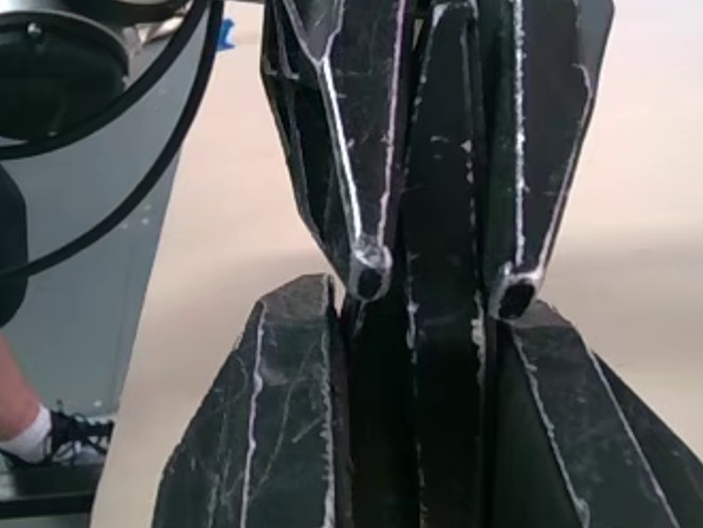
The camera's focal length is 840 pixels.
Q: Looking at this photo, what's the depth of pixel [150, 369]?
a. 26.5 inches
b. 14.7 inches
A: b
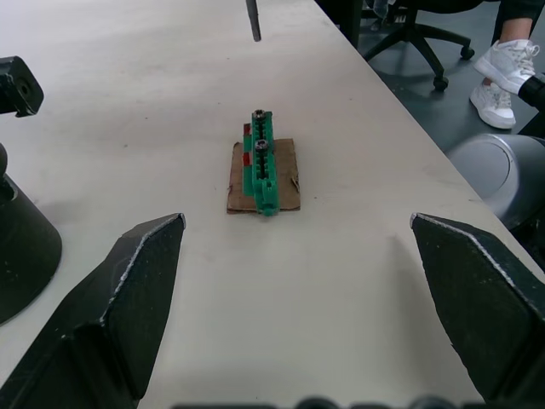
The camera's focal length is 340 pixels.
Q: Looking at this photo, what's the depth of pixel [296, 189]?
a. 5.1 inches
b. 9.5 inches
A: a
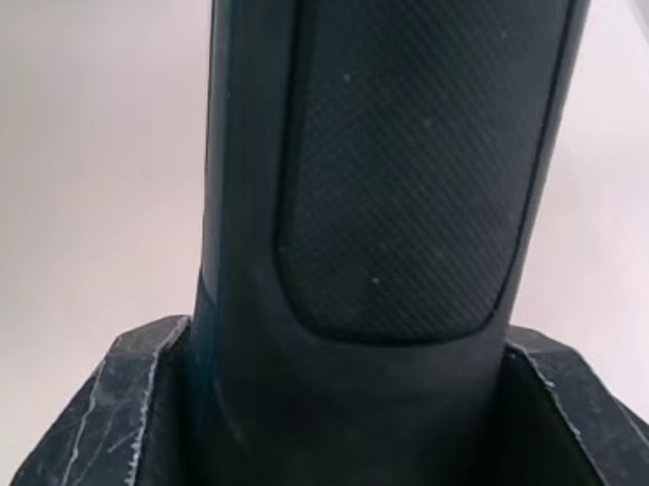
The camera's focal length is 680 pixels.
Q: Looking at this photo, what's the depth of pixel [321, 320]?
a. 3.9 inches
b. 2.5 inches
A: b
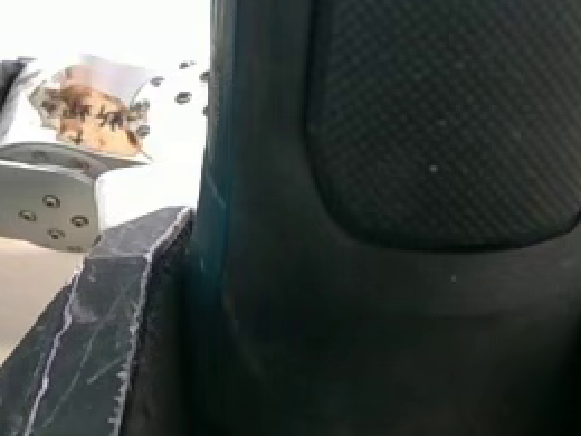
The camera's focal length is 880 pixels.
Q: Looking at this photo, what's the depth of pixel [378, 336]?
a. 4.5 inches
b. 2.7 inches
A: b
